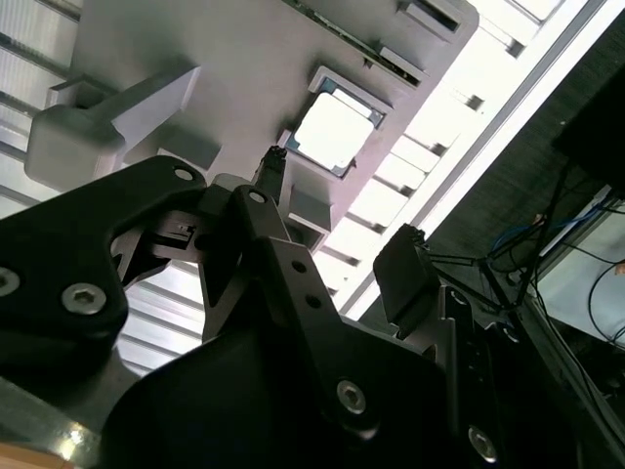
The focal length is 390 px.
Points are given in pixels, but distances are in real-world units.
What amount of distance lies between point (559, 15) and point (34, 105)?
1.176ft

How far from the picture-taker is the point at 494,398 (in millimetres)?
79

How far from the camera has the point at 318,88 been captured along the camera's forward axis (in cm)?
24.9

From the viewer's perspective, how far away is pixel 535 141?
1138mm

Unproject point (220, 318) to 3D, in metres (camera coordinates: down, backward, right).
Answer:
(0.022, -0.100, -0.023)

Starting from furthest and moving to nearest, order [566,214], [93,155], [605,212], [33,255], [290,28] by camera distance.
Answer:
[566,214]
[605,212]
[290,28]
[93,155]
[33,255]

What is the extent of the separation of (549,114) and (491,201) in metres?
0.300

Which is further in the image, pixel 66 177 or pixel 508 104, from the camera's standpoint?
pixel 508 104

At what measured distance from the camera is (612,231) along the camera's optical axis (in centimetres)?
113.2

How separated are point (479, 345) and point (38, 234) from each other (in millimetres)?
98

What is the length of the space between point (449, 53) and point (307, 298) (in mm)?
227

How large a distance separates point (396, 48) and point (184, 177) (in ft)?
0.638

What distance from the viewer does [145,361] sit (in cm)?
42.2

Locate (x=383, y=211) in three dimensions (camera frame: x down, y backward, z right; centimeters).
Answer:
(-1.7, -31.9, 5.9)

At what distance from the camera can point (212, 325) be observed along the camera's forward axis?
0.102 m

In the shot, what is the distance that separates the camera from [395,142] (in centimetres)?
27.9

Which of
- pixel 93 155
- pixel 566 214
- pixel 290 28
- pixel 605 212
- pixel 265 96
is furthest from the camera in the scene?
pixel 566 214

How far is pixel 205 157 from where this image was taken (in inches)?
10.40

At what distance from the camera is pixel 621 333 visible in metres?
1.370

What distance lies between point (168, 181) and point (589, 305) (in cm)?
156.7

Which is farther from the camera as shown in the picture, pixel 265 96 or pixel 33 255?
pixel 265 96

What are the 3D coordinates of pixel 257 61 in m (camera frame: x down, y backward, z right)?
(-0.112, -0.252, -0.035)

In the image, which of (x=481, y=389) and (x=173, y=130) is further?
(x=173, y=130)
